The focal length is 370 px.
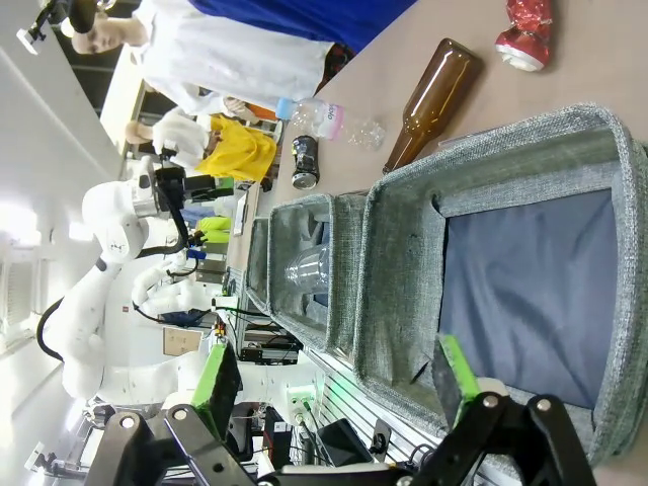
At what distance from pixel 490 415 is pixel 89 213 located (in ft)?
2.65

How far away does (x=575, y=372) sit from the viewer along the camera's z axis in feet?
0.71

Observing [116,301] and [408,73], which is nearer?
[408,73]

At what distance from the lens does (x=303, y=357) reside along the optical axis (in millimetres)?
1119

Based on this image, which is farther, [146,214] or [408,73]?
[146,214]

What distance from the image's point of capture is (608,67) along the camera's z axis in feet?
0.67

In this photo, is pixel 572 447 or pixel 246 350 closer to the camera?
pixel 572 447

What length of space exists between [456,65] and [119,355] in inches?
232.38

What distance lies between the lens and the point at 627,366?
0.415 ft

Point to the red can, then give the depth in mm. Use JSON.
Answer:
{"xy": [528, 29], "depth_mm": 250}

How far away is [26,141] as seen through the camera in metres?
2.12

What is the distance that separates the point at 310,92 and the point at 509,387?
1.16m

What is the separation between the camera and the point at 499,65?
1.080 feet

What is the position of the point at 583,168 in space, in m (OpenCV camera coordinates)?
(0.198, -0.063, 0.226)

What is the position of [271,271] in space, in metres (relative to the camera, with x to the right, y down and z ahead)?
(-0.106, 0.042, 0.723)

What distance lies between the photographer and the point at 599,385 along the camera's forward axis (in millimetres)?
195

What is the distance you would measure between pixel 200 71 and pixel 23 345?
2680 millimetres

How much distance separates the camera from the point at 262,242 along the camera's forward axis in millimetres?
1055
